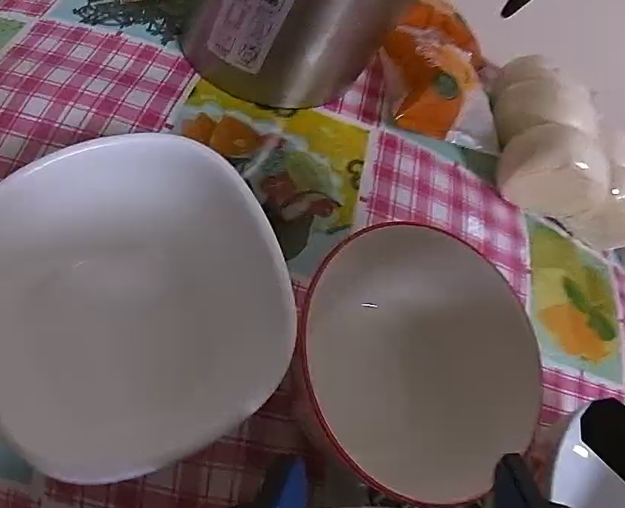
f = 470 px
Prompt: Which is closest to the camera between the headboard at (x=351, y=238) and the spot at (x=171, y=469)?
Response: Not in this picture.

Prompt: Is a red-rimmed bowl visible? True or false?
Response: True.

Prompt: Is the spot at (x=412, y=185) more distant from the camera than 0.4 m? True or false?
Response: False.

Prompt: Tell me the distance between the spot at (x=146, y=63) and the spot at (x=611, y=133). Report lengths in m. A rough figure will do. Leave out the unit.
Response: 0.35

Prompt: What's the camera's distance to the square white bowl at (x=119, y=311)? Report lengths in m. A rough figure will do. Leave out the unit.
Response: 0.19

